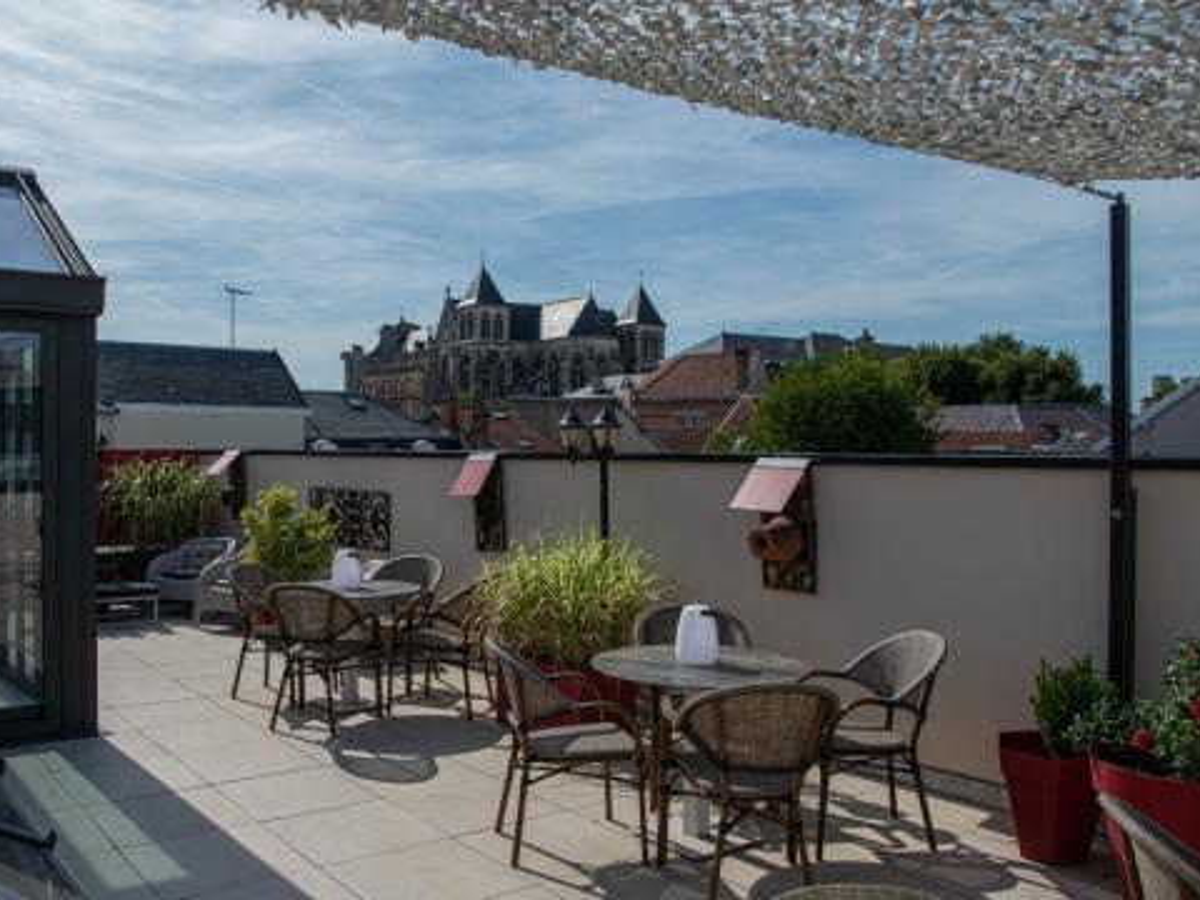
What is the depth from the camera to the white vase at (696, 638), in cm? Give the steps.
Edge pixels: (696, 603), (696, 665)
Physical size across the line of sight ~ 24.4 cm
Size in pixels = 665 - 603 = 62 px
Focal length ~ 1150 px
Distance from the camera = focal length * physical size / size in pixels = 1150 * 24.4 / 62 = 452.6 cm
